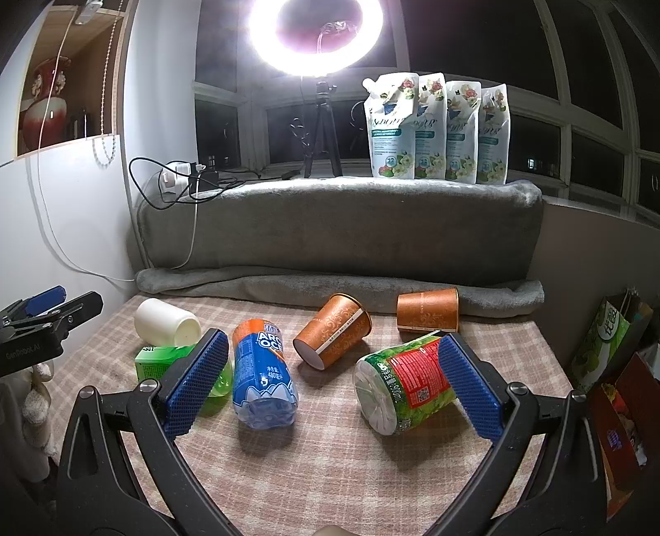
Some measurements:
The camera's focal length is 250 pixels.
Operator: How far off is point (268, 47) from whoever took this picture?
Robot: Approx. 0.360 meters
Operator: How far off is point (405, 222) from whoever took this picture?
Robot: Approx. 0.380 meters
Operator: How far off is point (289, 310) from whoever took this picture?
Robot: Approx. 0.425 meters
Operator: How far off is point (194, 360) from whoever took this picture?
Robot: Approx. 0.082 meters
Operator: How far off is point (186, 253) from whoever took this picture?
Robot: Approx. 0.487 meters
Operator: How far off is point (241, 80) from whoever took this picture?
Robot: Approx. 0.935 meters
